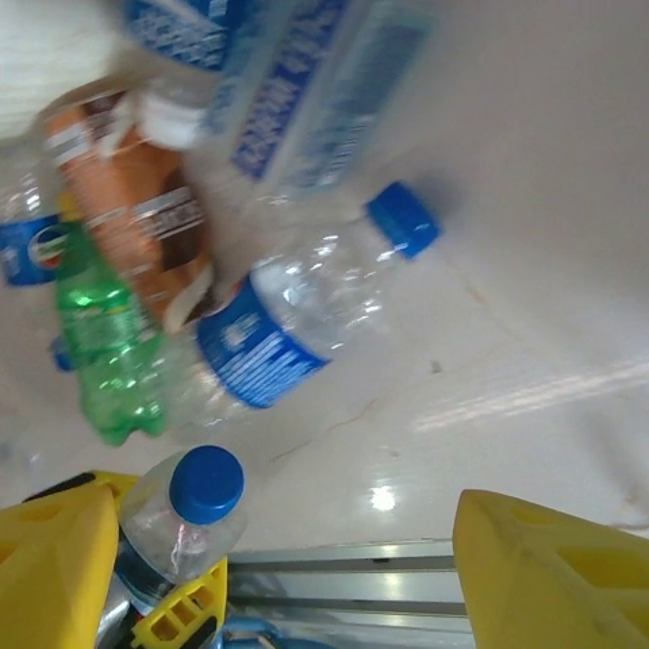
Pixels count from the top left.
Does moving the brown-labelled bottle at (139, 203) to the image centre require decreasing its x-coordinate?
No
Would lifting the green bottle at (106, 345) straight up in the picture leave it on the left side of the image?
Yes
